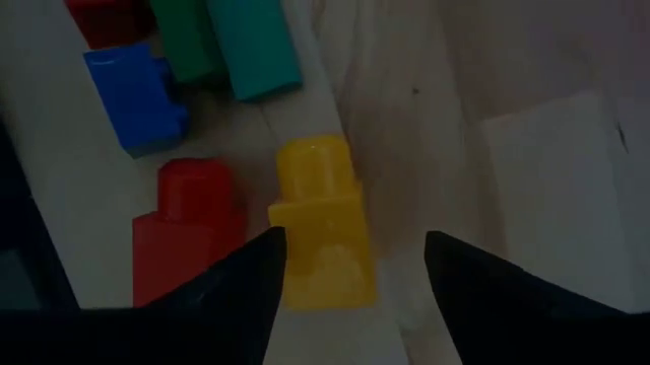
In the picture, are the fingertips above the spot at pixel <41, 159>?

no

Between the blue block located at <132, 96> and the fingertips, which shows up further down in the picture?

the fingertips

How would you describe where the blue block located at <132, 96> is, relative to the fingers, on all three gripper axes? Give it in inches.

left: 2.9 inches, up: 1.8 inches, forward: 0.5 inches

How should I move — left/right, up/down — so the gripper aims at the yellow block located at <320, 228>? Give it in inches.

left: 0.5 inches, up: 0.2 inches

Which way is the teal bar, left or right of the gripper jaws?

left

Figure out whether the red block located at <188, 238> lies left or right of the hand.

left

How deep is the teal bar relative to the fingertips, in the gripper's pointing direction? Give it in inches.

around 1.1 inches

